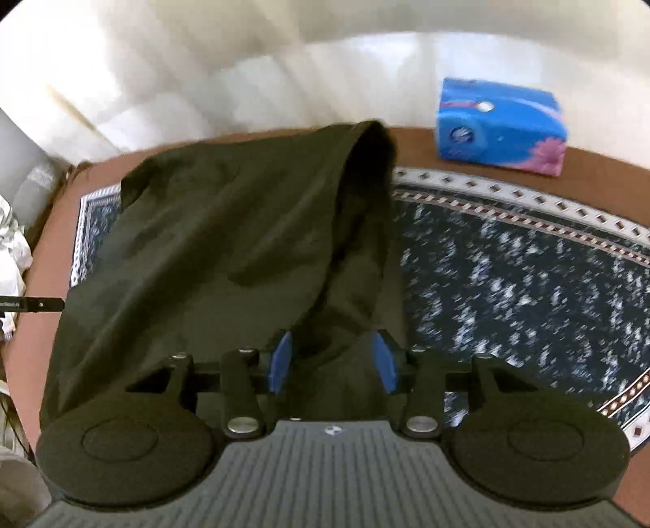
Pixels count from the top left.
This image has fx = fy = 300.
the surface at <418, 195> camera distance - 25 centimeters.
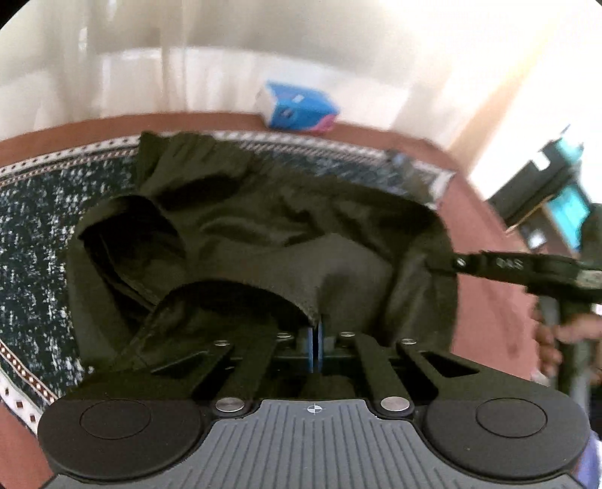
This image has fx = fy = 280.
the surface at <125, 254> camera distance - 21 centimeters.
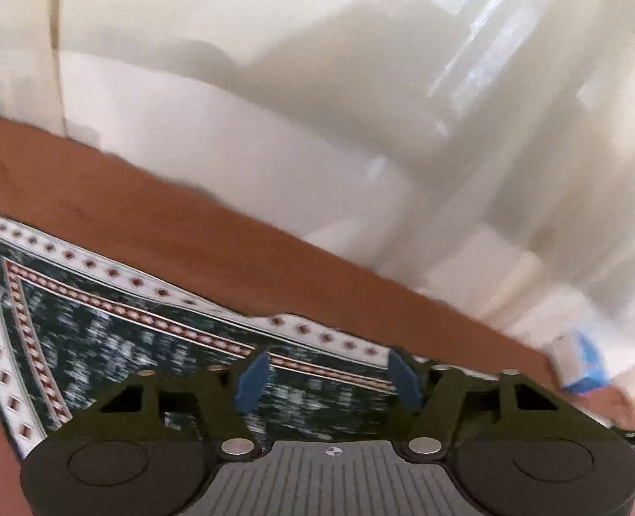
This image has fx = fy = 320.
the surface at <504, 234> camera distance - 30 centimeters.
